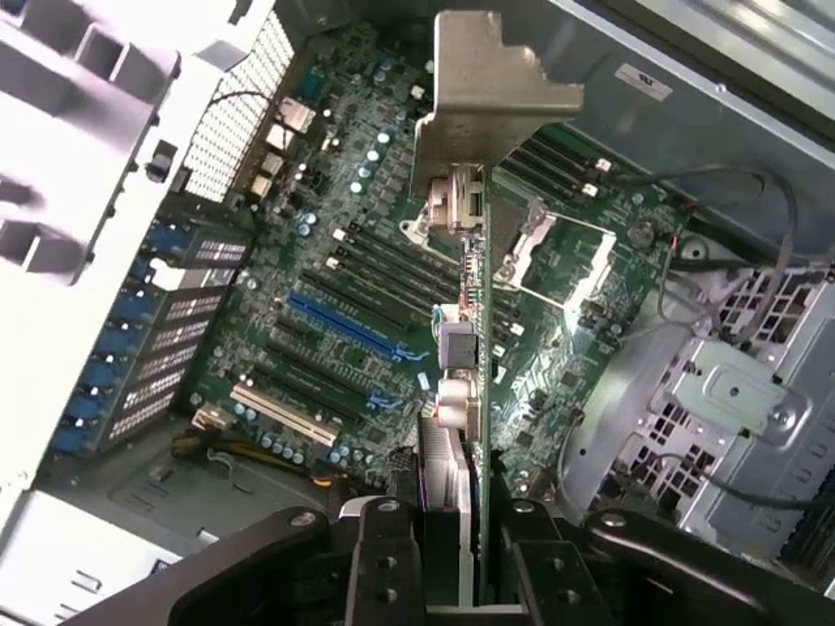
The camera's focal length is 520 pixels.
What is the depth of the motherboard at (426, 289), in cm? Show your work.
Real span ≈ 29.5 cm
Opposite edges: (255, 203), (599, 377)
Span in the image = √((599 − 255)² + (377 − 203)²) = 386 px
Depth = focal length × real span / span in the image = 520 × 29.5 / 386 = 39.7 cm
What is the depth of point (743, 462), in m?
0.331
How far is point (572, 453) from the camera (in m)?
0.419
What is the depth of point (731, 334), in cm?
34.4
